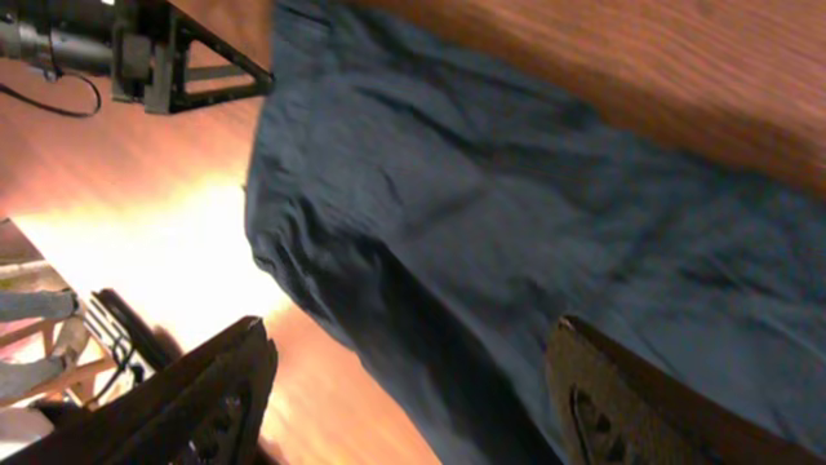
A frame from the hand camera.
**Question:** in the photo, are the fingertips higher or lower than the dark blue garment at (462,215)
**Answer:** lower

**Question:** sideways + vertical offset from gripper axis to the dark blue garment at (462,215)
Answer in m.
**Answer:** 0.04 meters right, 0.05 meters down

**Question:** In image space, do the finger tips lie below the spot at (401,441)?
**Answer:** no

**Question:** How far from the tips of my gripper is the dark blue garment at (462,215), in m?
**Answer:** 0.23 meters

